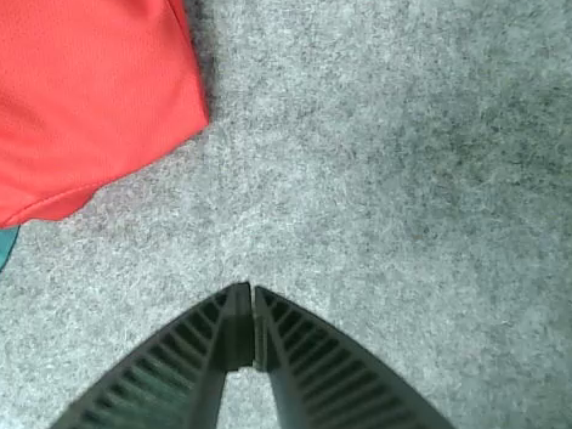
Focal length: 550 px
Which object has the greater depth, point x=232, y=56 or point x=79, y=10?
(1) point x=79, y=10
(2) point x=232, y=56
2
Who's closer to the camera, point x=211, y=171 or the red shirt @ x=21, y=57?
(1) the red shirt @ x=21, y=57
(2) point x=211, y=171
1
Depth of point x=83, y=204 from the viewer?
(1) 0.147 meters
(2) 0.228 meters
2
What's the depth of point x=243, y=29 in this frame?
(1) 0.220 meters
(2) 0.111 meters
1
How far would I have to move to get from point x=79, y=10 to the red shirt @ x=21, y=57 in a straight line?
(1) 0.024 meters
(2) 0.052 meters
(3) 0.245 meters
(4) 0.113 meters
1
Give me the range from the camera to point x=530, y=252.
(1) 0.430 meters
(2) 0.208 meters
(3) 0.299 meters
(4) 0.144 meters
2
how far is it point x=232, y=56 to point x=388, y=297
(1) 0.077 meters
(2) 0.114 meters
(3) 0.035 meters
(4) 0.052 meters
2
